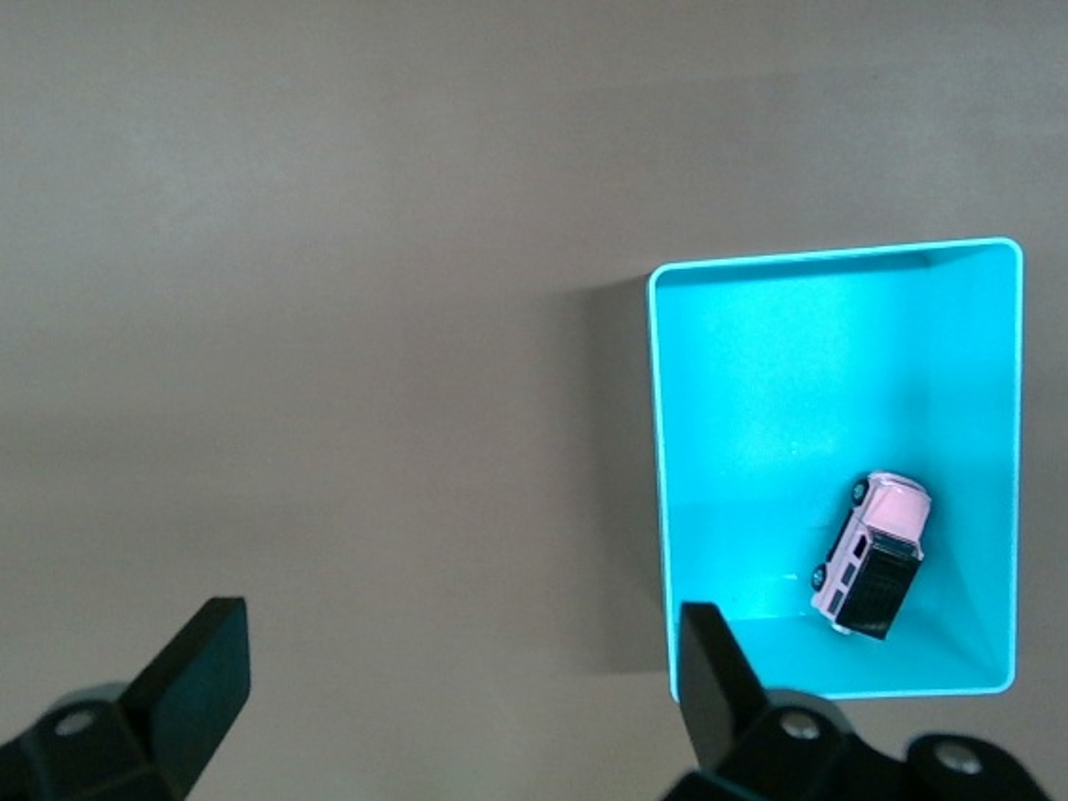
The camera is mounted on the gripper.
The teal bin near (x=811, y=372) appears at a camera distance of 23.2 inches.
The length of the pink jeep toy near (x=862, y=584) is about 5.1 inches.
The pink jeep toy near (x=862, y=584) lies at roughly 21.9 inches from the camera.
